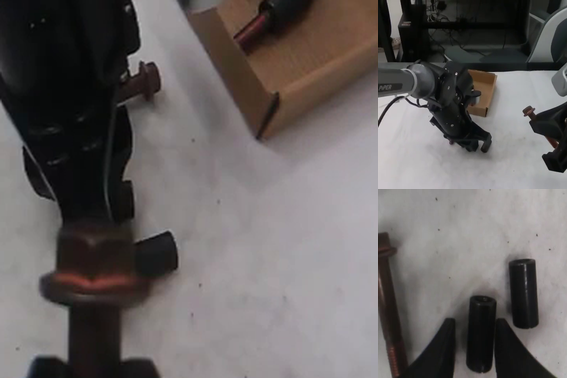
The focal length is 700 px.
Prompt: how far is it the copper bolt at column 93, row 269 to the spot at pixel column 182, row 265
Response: It comes to 222 millimetres.

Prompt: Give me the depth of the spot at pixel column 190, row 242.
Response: Somewhere near 337 millimetres.

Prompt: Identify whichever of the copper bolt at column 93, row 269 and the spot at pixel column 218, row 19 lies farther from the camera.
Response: My answer is the spot at pixel column 218, row 19.

